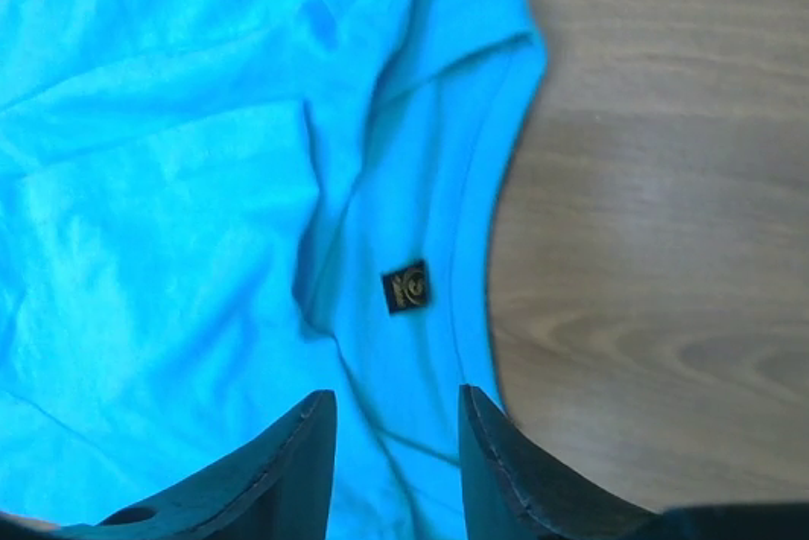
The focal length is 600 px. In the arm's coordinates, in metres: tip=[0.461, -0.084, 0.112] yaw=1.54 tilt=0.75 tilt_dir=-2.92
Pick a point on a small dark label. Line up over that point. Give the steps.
Small dark label: at (405, 288)
Where the gripper would land: (452, 343)
Offset right in the picture: about -0.016 m
Offset up in the picture: about 0.022 m
Picture right, in the arm's axes = (cos(yaw), sin(yaw)) = (cos(1.54), sin(1.54)) = (0.031, 1.000)
Picture up, in the arm's axes = (-sin(yaw), cos(yaw)) = (-1.000, 0.031)
Move = offset right * picture right + offset up * picture up = -0.016 * (0.031, 1.000) + 0.022 * (-1.000, 0.031) = (-0.022, -0.015) m
New position = tip + move = (0.461, -0.084) + (-0.022, -0.015) = (0.439, -0.099) m
Distance to move = sqrt((-0.022)^2 + (-0.015)^2) = 0.027 m
Lined up before the move (within 0.02 m)? 0.027 >= 0.02, so no
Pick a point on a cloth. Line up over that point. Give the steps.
Cloth: at (192, 152)
Where the gripper would land: (452, 343)
Offset right in the picture: about -0.095 m
Offset up in the picture: about 0.072 m
Picture right, in the arm's axes = (cos(yaw), sin(yaw)) = (cos(1.54), sin(1.54)) = (0.031, 1.000)
Picture up, in the arm's axes = (-sin(yaw), cos(yaw)) = (-1.000, 0.031)
Move = offset right * picture right + offset up * picture up = -0.095 * (0.031, 1.000) + 0.072 * (-1.000, 0.031) = (-0.075, -0.093) m
New position = tip + move = (0.461, -0.084) + (-0.075, -0.093) = (0.386, -0.177) m
Distance to move = sqrt((-0.075)^2 + (-0.093)^2) = 0.119 m
Lined up before the move (within 0.02 m)? 0.119 >= 0.02, so no
